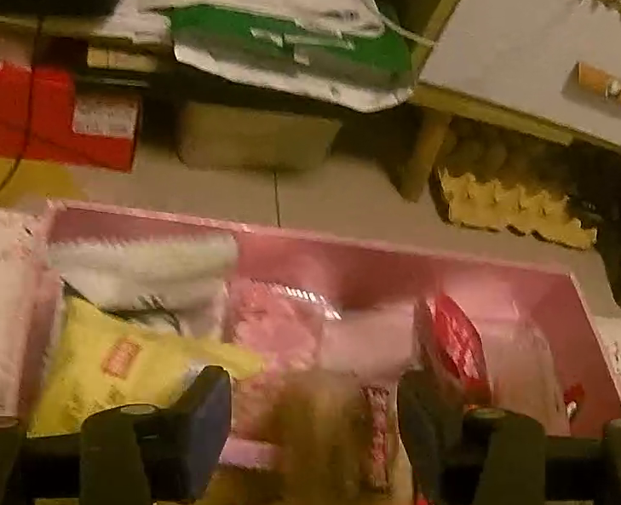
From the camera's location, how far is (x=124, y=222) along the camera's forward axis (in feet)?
0.792

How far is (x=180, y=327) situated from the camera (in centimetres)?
20.2

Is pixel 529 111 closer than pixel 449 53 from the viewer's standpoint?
No

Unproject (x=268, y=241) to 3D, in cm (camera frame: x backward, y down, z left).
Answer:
(-26.3, -0.5, 1.7)

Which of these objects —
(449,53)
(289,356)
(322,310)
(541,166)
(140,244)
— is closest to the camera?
(140,244)

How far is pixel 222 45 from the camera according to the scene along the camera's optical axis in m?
0.565

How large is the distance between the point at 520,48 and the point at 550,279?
0.423 metres

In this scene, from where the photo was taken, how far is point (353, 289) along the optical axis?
293 mm

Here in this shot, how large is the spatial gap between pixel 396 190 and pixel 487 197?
140 millimetres

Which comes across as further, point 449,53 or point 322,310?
point 449,53

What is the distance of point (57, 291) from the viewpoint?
212 millimetres

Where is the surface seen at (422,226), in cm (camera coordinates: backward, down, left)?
(-85.4, -3.6, -15.1)

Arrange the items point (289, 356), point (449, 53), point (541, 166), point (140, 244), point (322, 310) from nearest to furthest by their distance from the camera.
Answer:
point (140, 244), point (289, 356), point (322, 310), point (449, 53), point (541, 166)

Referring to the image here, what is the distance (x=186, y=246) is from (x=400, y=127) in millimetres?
753

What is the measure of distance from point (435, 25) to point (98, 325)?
1.787 ft

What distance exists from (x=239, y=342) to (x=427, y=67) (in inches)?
20.16

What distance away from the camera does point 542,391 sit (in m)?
0.238

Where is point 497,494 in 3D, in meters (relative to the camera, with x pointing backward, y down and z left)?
(-0.077, 0.032, -0.024)

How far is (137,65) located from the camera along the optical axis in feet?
1.984

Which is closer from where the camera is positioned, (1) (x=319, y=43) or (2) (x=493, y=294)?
(2) (x=493, y=294)

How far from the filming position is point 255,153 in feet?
2.584

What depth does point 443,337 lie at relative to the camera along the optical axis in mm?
220

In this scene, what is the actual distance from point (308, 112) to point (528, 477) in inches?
25.57
